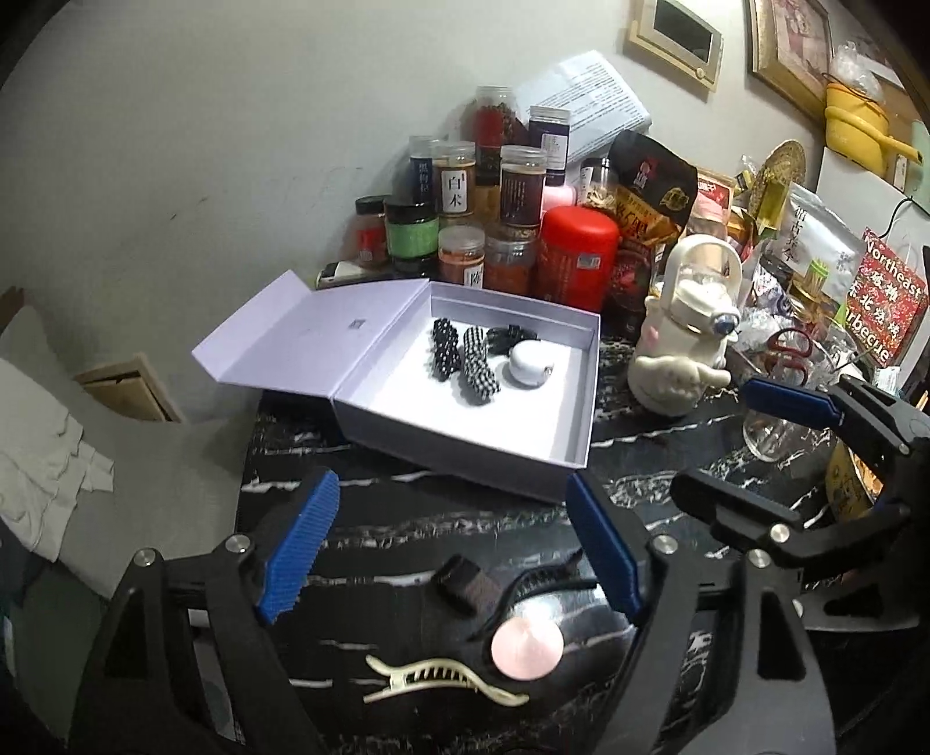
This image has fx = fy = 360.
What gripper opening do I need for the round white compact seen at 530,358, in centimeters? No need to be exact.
5 cm, roughly.
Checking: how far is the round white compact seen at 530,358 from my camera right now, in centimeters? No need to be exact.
37 cm or so.
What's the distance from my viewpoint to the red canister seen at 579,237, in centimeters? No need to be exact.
About 38 cm.
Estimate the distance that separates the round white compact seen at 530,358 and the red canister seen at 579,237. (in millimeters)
approx 157 mm
